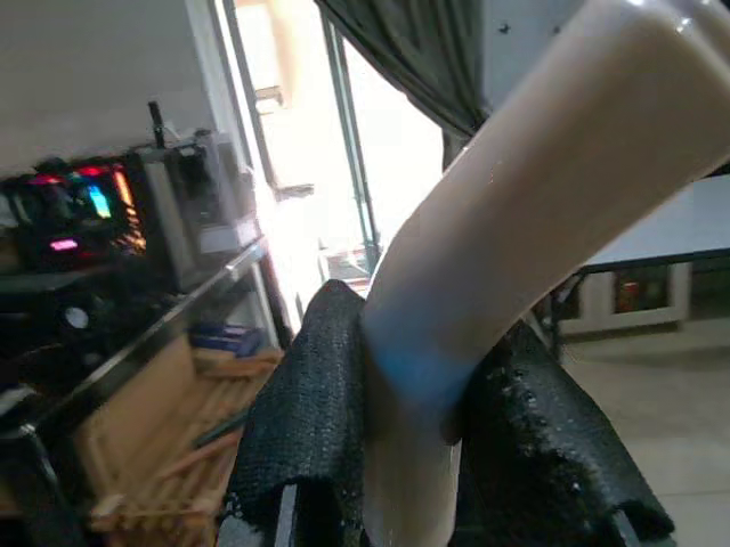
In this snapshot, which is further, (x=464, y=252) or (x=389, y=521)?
(x=389, y=521)

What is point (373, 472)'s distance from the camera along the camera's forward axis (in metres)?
0.081

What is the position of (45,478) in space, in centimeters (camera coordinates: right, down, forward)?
(-54.3, 35.1, 78.0)

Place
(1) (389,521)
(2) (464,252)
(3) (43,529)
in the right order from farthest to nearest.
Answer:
(3) (43,529) → (1) (389,521) → (2) (464,252)

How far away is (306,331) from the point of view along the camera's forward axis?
72 mm

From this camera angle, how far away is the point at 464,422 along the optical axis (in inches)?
2.93

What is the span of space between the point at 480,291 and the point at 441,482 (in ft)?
0.137

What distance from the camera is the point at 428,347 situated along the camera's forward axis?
68mm

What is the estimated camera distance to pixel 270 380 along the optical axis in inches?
2.58

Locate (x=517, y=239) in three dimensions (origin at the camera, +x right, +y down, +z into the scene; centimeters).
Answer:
(1.9, -0.4, 6.0)

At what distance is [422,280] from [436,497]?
0.046 metres

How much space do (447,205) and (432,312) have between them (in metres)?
0.015

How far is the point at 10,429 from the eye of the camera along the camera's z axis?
787mm

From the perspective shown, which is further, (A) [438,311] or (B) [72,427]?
(B) [72,427]

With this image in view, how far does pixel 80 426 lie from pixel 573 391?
39.12 inches

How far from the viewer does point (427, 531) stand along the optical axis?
0.295 feet

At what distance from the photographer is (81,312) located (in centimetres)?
107.7

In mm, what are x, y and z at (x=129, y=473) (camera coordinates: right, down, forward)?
(-488, 419, 949)

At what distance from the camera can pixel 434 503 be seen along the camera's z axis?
0.086 m

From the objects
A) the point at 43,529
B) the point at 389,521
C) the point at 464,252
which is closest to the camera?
the point at 464,252

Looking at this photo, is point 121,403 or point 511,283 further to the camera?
point 121,403

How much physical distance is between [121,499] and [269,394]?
1.034 metres
